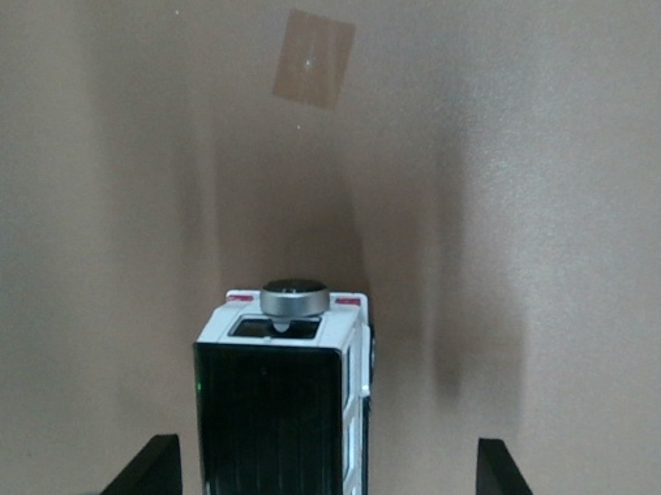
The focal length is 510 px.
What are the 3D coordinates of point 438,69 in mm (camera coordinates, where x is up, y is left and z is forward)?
(60, -37, 170)

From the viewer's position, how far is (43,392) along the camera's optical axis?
0.210 m

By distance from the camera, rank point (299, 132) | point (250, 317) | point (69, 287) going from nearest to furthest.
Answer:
point (250, 317), point (299, 132), point (69, 287)

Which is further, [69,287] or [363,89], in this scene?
[69,287]

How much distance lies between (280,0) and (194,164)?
0.064 metres

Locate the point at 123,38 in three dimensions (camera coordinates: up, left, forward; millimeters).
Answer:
(73, 72, 184)

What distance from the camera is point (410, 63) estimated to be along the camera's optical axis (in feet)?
0.563

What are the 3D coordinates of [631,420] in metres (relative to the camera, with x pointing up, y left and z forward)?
(-0.065, -0.113, 0.178)

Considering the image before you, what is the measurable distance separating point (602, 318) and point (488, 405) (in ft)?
0.173

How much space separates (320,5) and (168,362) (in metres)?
0.143

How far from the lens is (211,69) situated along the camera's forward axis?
0.595 feet

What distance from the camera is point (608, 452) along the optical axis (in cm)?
18.1

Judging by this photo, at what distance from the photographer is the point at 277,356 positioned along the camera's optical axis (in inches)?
5.59

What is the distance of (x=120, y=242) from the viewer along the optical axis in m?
0.196

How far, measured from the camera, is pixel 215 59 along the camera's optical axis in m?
0.181

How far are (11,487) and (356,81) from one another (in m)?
0.220

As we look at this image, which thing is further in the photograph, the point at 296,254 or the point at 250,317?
the point at 296,254

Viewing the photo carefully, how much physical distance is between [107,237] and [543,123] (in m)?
0.163

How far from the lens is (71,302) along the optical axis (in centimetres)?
20.2

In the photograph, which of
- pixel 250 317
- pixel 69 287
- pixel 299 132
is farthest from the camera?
pixel 69 287

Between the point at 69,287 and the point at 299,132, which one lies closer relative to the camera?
the point at 299,132

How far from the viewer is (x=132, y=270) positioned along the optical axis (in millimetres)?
196

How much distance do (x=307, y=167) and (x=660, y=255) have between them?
128 millimetres
